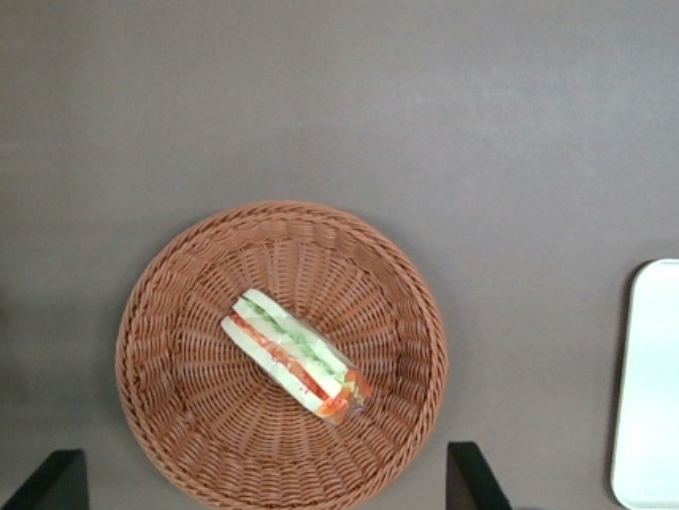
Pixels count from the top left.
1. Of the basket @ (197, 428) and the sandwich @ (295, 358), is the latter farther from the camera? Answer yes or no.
no
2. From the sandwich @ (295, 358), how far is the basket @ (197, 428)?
156 mm
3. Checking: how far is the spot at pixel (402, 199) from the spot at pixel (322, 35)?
170 mm
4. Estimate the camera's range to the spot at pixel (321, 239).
568 mm
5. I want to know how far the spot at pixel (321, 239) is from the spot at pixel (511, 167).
199 mm
